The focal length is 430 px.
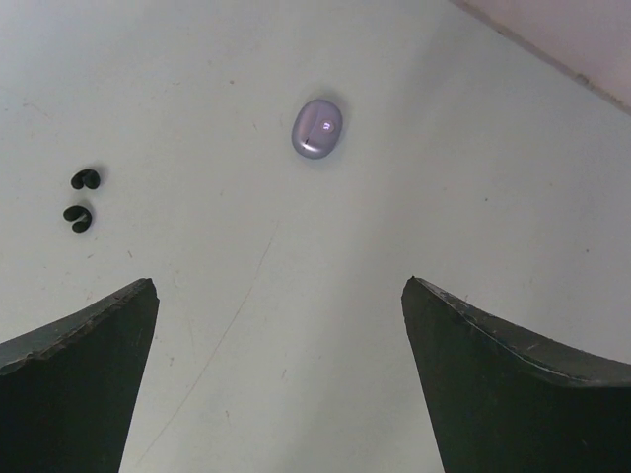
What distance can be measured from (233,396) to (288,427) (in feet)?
0.192

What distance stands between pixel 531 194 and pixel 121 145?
44.4 centimetres

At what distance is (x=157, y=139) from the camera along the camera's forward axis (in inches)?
16.79

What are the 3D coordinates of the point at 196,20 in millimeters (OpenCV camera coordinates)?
(-133, -242, 463)

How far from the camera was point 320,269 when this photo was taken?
0.427m

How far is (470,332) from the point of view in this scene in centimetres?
10.0

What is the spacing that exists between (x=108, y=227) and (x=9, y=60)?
21.3 cm

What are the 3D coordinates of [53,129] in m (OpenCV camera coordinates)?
(-0.267, -0.109, 0.410)

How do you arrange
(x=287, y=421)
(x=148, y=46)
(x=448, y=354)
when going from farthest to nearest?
(x=148, y=46)
(x=287, y=421)
(x=448, y=354)

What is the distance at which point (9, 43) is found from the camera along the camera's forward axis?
16.55 inches

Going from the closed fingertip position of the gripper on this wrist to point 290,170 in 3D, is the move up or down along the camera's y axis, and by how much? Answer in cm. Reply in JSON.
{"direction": "up", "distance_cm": 8.6}

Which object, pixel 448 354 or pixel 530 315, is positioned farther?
pixel 530 315

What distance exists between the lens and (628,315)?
1.555ft

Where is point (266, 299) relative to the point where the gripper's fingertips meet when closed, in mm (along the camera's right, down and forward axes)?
(-35, 43, 263)

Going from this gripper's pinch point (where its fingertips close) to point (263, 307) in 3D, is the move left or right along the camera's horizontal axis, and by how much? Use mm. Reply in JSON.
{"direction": "left", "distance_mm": 38}

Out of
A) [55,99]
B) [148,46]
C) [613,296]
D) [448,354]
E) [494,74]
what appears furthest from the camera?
[494,74]

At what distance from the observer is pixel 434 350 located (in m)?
0.123

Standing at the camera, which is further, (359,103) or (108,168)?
(359,103)

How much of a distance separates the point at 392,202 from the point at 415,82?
0.148m

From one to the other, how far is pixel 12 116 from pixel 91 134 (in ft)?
0.268

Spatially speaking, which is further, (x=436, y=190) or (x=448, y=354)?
(x=436, y=190)

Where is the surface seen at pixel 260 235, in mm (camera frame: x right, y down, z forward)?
(-56, -1, 424)

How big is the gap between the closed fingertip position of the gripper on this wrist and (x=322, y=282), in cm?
27.8

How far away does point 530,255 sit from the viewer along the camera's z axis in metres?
0.470

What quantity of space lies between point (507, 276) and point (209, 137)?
1.129ft

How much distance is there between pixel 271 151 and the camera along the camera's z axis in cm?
44.5

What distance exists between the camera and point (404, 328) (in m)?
0.429
